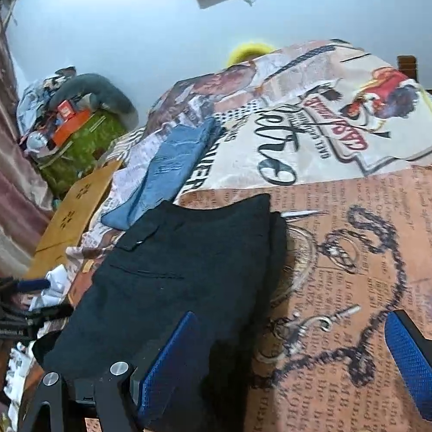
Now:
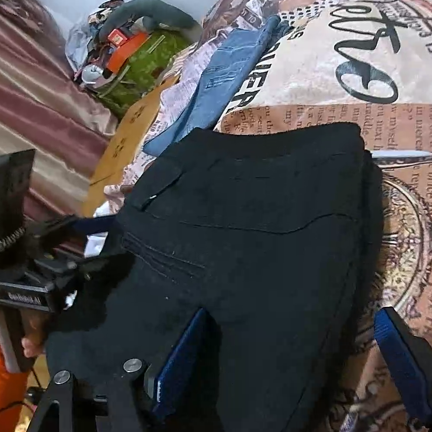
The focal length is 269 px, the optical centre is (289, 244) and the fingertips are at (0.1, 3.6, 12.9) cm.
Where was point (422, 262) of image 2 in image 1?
[312, 259]
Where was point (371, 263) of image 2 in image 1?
[284, 259]
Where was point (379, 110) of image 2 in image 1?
[285, 190]
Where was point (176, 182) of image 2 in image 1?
[153, 233]
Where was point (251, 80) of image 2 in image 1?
[199, 170]
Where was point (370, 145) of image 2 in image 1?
[279, 210]
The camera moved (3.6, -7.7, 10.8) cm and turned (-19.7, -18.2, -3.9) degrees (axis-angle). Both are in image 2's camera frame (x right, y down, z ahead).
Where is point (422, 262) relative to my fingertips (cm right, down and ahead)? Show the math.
Same point in image 1: (312, 259)
Lens distortion: noticeable, but triangulation still works here
Without the rotation = (312, 259) rotated by (19.7, 18.2, 3.9) degrees = (410, 166)
Shift in y = 166 - 262 = -96 px
Pixels from centre = 166 - 244 = -78 px
Depth = (focal length × move down - pixels from centre × move ahead) / shift = (269 × (-7.7) - (-78) × 10.8) / (-96) = (-2071.3 - (-842.4)) / (-96) = -1228.9 / (-96) = 12.8 cm
Right of the camera ≈ 7.0 cm
Down from the camera ≈ 0.9 cm
From the fingertips = (right, down, depth) - fingertips = (7.0, 0.9, 12.8) - (0.1, 3.6, 12.9) = (6.9, -2.7, -0.1) cm
If I closed now, would that point be between the fingertips? no
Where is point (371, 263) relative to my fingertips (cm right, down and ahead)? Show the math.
Same point in image 1: (284, 259)
Lens distortion: small
Without the rotation = (284, 259) rotated by (19.7, 18.2, 3.9) degrees = (377, 165)
Shift in y = 165 - 263 = -98 px
Pixels from centre = 165 - 244 = -79 px
Depth = (focal length × move down - pixels from centre × move ahead) / shift = (269 × (-7.7) - (-79) × 10.8) / (-98) = (-2071.3 - (-853.2)) / (-98) = -1218.1 / (-98) = 12.4 cm
Right of the camera ≈ 4.0 cm
Down from the camera ≈ 0.9 cm
From the fingertips = (right, down, depth) - fingertips = (4.0, 0.9, 12.4) - (0.1, 3.6, 12.9) = (3.9, -2.7, -0.5) cm
If I closed now, would that point be between the fingertips? no
